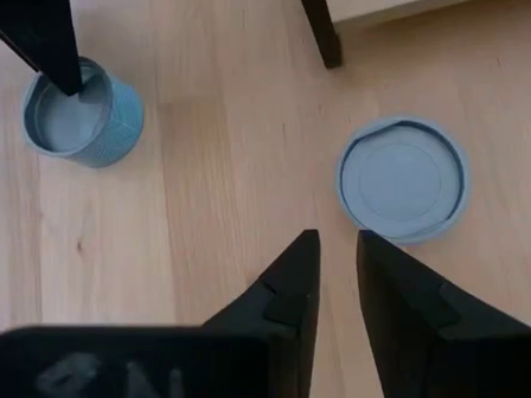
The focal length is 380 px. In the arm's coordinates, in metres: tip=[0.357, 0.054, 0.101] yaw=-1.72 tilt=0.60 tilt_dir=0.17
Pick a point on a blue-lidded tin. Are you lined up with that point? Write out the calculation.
Blue-lidded tin: at (83, 127)
Where the gripper would land if lowered straight down: (365, 256)
Error right in the image ≈ -0.165 m
Error up in the image ≈ 0.077 m
Image right, in the arm's axes = (cos(yaw), sin(yaw)) = (cos(-1.72), sin(-1.72)) = (-0.149, -0.989)
Image up, in the arm's axes = (-sin(yaw), cos(yaw)) = (0.989, -0.149)
Move = error right * image right + error up * image up = -0.165 * (-0.149, -0.989) + 0.077 * (0.989, -0.149) = (0.101, 0.152) m
Goal = tip + move = (0.357, 0.054) + (0.101, 0.152) = (0.458, 0.206) m
Distance to move = sqrt(0.101^2 + 0.152^2) = 0.182 m
Lined up (within 0.02 m)? 0.182 >= 0.02, so no
